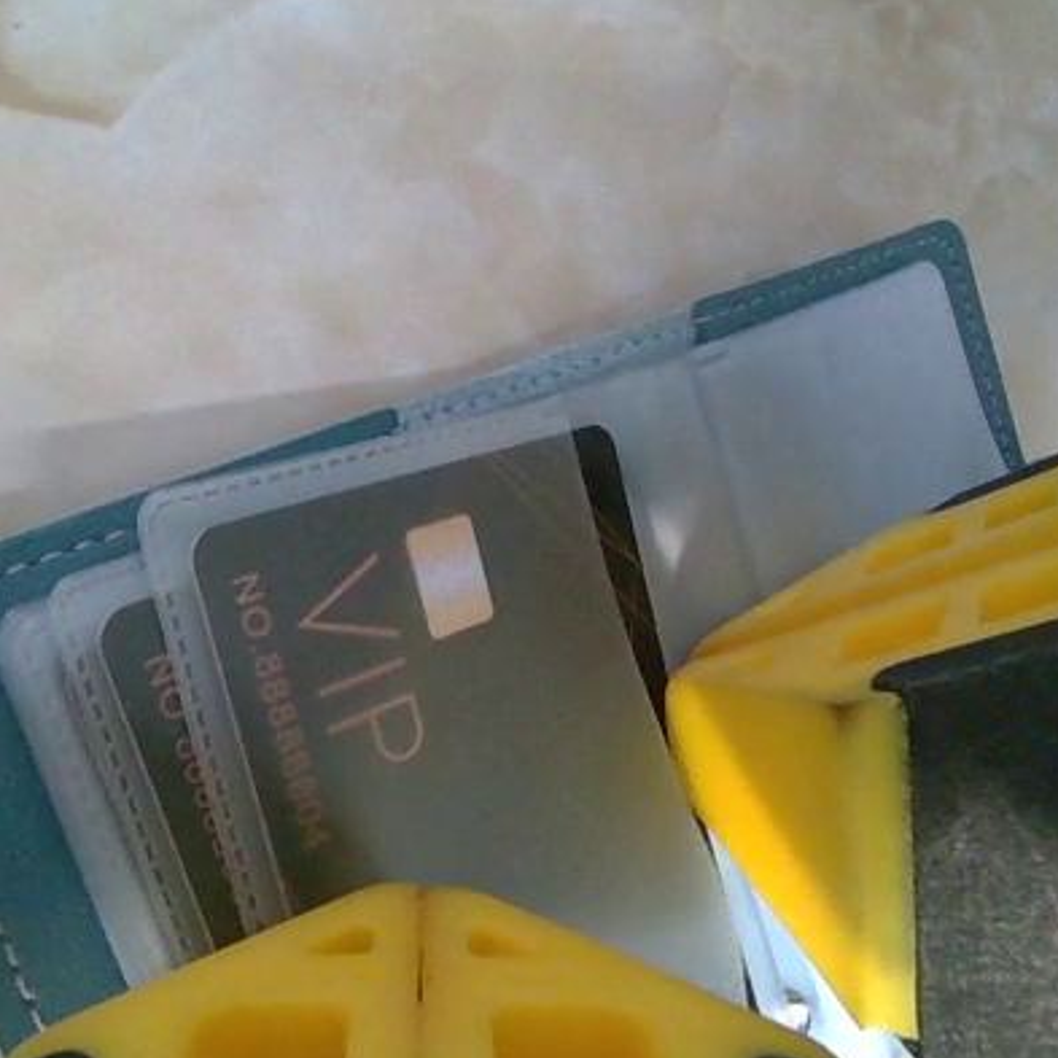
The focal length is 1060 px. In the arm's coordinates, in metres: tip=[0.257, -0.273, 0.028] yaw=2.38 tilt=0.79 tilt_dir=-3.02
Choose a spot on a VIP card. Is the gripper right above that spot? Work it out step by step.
VIP card: at (372, 687)
Going straight down, the gripper lands at: (332, 912)
Offset right in the picture ≈ -0.002 m
Offset up in the picture ≈ 0.022 m
Picture right, in the arm's axes = (cos(yaw), sin(yaw)) = (cos(2.38), sin(2.38)) = (-0.724, 0.690)
Picture up, in the arm's axes = (-sin(yaw), cos(yaw)) = (-0.690, -0.724)
Move = offset right · picture right + offset up · picture up = -0.002 · (-0.724, 0.690) + 0.022 · (-0.690, -0.724) = (-0.014, -0.017) m
New position = tip + move = (0.257, -0.273) + (-0.014, -0.017) = (0.243, -0.290) m
Distance to move = √((-0.014)² + (-0.017)²) = 0.022 m
Lined up (within 0.02 m)? 0.022 ≥ 0.02, so no
